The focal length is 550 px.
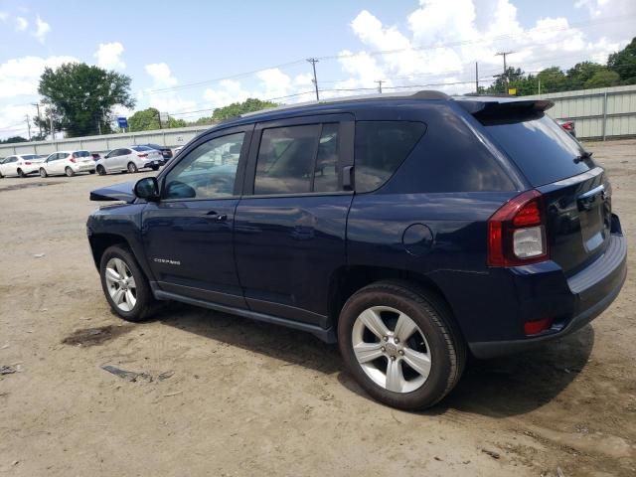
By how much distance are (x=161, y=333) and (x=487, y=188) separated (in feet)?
11.0

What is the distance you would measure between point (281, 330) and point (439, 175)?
2.35 metres

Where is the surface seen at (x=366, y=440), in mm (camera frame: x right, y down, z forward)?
(271, 1136, 3066)

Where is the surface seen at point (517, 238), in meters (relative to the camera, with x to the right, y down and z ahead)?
(1.03, 0.00, 2.82)

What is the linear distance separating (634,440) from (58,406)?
11.7 ft

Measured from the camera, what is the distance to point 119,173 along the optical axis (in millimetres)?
31047

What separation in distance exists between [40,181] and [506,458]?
32.4 meters

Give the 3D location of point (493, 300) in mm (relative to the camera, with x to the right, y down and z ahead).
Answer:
(933, 330, 2902)

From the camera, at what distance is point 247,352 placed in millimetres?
4434

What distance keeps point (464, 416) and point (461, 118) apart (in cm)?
175

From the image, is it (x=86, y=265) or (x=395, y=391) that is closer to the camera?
(x=395, y=391)

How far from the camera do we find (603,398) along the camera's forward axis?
332 centimetres

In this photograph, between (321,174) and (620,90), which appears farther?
(620,90)

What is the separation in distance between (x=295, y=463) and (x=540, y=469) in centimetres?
124

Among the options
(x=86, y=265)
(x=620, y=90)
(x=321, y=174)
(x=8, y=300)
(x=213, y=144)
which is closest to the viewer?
(x=321, y=174)

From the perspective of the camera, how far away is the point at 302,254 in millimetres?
3602

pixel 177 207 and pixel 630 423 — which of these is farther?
pixel 177 207

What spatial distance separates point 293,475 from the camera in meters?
2.81

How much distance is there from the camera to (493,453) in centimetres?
285

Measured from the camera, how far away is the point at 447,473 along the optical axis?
2719mm

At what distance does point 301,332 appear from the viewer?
4805 millimetres

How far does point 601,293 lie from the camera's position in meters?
3.15

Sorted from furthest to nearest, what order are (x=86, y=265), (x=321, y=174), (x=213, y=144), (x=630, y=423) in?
(x=86, y=265) → (x=213, y=144) → (x=321, y=174) → (x=630, y=423)
